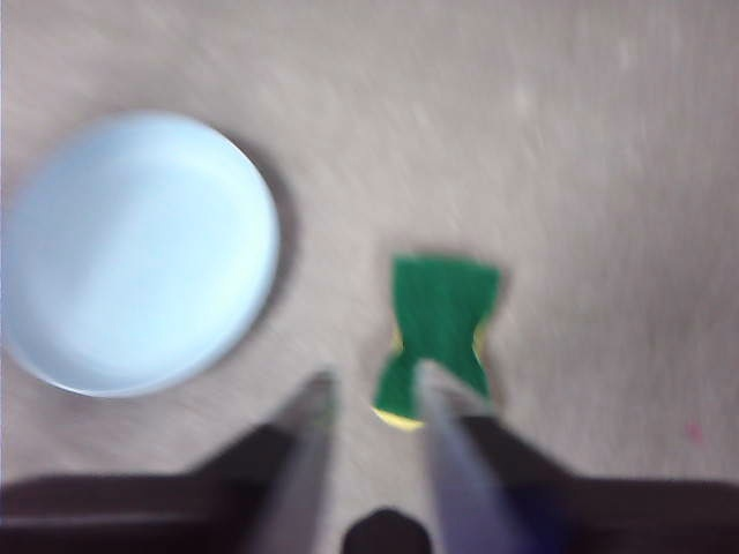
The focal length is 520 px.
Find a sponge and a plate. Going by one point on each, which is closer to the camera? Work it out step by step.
Sponge: at (440, 330), depth ≈ 30.5 cm
Plate: at (134, 249), depth ≈ 37.4 cm
Comparison: 30.5 < 37.4
Closer: sponge
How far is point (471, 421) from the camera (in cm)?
9.9
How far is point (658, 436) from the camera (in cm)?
30.7
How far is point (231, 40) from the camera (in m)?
0.433
